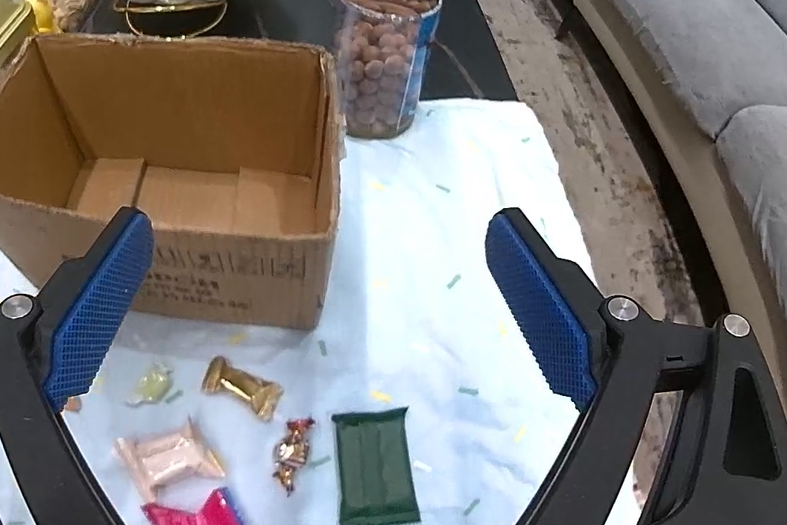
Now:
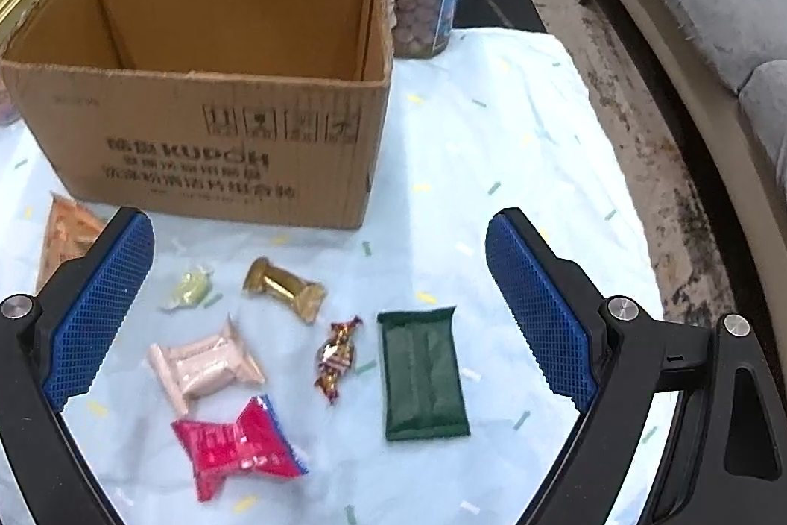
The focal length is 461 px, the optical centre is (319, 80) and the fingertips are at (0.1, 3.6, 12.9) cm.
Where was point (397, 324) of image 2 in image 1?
[350, 423]
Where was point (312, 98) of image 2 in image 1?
[255, 247]
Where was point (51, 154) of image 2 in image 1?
[10, 255]
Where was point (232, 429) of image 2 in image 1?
[195, 521]
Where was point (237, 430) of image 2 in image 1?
[200, 522]
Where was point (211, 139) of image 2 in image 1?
[160, 268]
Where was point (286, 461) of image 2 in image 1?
out of view
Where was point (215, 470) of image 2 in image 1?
out of view
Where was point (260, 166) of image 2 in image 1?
[211, 288]
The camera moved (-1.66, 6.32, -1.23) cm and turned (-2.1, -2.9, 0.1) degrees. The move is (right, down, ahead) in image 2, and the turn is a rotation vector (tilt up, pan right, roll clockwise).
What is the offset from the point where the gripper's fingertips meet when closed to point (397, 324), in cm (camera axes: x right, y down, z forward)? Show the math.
Same point in image 1: (350, 423)
Lens distortion: too large to triangulate
Estimated depth ~ 26.3 cm
Right of the camera ~ 5.0 cm
Down from the camera ~ 15.6 cm
Offset = (right, down, depth) - fingertips = (5.0, 15.6, 26.3) - (0.1, 3.6, 12.9) = (4.9, 12.0, 13.4) cm
Between the fingers? no
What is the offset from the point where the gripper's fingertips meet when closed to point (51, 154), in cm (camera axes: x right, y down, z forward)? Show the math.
Same point in image 1: (10, 255)
Lens distortion: too large to triangulate
Estimated depth ~ 28.1 cm
Right of the camera ~ -18.8 cm
Down from the camera ~ 5.2 cm
Offset = (right, down, depth) - fingertips = (-18.8, 5.2, 28.1) - (0.1, 3.6, 12.9) = (-18.9, 1.6, 15.2) cm
Between the fingers? no
